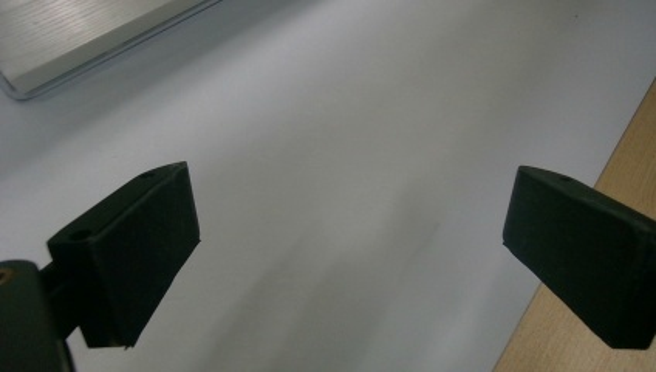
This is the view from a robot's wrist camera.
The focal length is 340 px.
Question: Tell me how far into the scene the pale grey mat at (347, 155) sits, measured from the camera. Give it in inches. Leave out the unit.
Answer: 6.6

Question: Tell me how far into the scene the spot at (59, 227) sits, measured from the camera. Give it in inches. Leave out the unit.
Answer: 5.8

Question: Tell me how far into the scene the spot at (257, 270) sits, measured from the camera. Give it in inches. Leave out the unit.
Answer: 5.4

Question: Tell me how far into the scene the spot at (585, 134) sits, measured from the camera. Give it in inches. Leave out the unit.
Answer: 6.9

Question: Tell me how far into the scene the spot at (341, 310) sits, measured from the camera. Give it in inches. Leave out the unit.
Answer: 5.1

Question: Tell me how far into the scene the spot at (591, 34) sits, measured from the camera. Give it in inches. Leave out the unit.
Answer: 8.6

